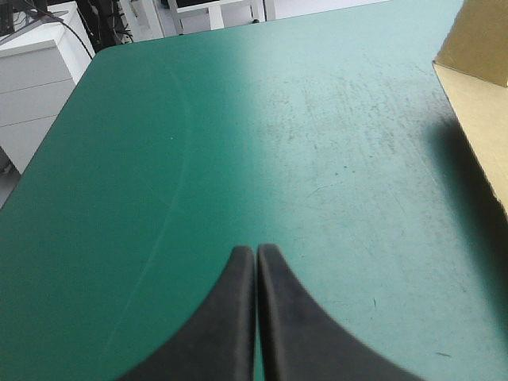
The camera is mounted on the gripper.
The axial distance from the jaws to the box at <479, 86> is 28.7 cm.
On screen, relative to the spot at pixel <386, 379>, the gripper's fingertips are higher.
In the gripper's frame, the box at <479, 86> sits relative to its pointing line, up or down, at 1.2 cm up.
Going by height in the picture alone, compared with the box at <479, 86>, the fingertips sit lower.
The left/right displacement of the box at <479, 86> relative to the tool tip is 22.4 cm right.
